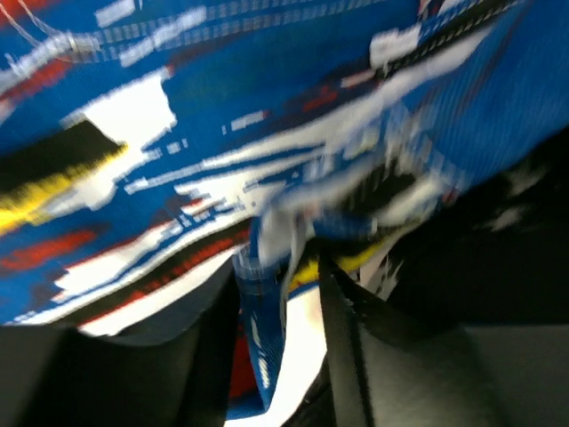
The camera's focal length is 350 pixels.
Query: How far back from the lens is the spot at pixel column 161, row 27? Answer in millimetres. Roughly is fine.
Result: Looks like 122 millimetres.
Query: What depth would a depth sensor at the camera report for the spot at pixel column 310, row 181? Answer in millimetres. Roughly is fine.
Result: Roughly 136 millimetres.
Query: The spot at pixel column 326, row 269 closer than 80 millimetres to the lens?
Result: No.
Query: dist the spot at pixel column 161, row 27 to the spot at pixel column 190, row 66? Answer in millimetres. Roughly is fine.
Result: 16 millimetres or so.
